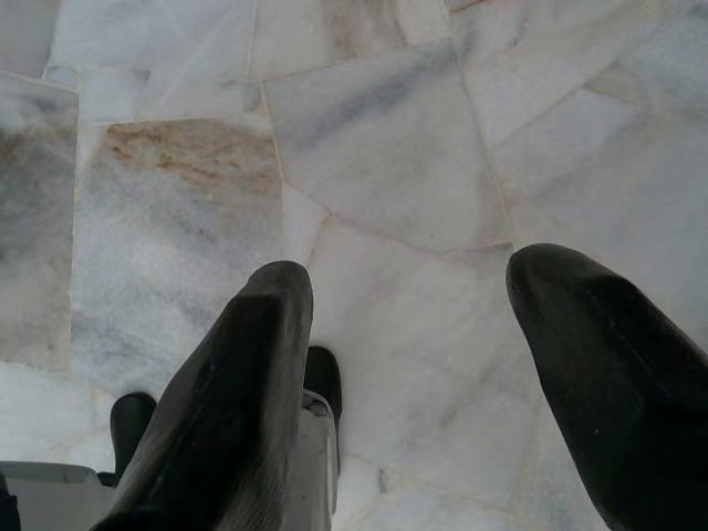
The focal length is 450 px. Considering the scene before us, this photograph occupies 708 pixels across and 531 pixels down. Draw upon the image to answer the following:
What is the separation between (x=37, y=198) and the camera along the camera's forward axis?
2.212 ft

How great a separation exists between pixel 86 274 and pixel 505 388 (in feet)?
2.096

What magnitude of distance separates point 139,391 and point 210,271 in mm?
198

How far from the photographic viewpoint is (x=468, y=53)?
2.317 feet

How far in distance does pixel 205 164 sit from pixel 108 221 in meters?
0.168

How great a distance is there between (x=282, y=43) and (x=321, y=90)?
0.101 m

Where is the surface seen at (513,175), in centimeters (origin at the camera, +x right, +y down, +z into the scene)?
(24.5, -13.6, 68.2)

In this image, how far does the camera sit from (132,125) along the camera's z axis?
2.259 feet

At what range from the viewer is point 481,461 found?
63.5cm

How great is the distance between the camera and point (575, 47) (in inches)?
27.99

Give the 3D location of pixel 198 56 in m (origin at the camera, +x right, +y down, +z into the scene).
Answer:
(-0.247, -0.329, 0.702)

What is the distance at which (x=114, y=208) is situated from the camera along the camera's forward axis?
67.3 cm

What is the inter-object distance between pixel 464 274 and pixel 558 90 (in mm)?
335

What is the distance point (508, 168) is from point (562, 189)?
0.089 metres

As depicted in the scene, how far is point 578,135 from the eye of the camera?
69.2cm

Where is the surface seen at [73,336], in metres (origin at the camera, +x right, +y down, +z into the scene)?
(-0.412, 0.107, 0.650)

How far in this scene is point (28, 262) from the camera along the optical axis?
0.663 metres

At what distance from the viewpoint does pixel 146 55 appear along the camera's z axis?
703 millimetres
